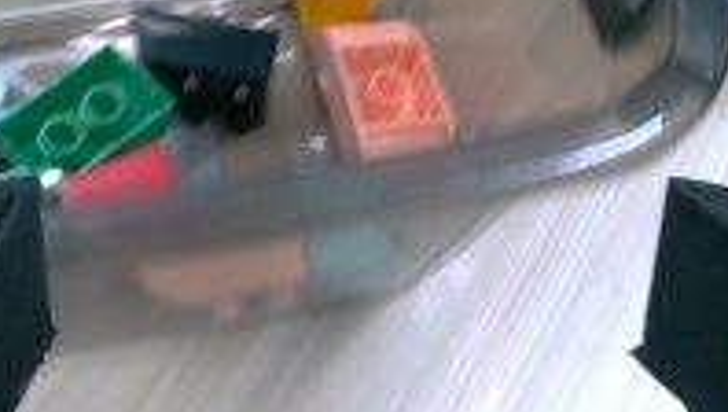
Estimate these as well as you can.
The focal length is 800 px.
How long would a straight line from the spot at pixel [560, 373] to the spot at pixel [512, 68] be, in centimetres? approx. 11.3 centimetres
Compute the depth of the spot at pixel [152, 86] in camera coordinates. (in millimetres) approx. 243 millimetres
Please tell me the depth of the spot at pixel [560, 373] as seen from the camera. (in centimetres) approx. 25.7 centimetres
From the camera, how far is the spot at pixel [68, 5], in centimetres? approx. 28.5 centimetres
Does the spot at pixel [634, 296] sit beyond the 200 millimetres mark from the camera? yes
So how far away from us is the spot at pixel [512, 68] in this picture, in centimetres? approx. 30.2 centimetres
